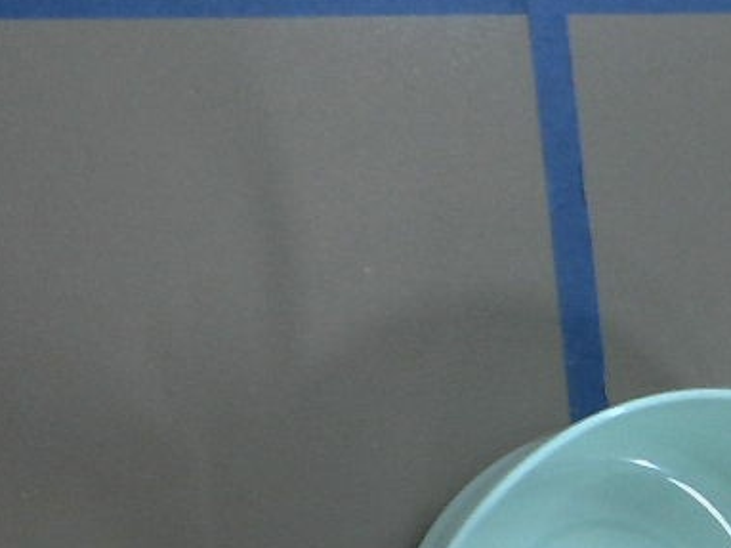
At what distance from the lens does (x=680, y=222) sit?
21.4 centimetres

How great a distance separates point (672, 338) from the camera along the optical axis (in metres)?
0.211

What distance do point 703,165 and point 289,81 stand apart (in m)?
0.103

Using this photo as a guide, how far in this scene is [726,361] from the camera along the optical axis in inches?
8.42

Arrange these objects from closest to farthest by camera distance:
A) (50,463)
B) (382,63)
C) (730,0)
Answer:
(50,463), (382,63), (730,0)

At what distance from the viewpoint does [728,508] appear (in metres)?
0.203

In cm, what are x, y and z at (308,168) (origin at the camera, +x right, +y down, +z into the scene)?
(-1.3, -2.3, 19.4)

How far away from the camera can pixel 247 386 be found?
0.188 meters

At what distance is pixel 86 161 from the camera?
183 mm

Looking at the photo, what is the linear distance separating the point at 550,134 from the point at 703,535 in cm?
9.8

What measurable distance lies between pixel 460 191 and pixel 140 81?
75mm

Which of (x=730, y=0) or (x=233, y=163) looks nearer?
(x=233, y=163)

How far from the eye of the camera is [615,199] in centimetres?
21.0

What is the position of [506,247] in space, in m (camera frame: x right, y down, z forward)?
(0.032, -0.006, 0.203)

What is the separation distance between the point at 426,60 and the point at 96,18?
7.3cm

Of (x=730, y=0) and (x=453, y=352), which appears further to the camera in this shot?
(x=730, y=0)

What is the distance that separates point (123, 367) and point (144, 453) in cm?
1.8

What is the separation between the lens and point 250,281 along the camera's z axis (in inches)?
7.46

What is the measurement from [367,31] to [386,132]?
0.077ft

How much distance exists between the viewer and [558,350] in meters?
0.204

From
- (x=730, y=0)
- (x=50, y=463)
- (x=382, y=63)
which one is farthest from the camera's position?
(x=730, y=0)

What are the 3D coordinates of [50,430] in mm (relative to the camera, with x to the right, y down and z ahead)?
(-63, 31, 179)
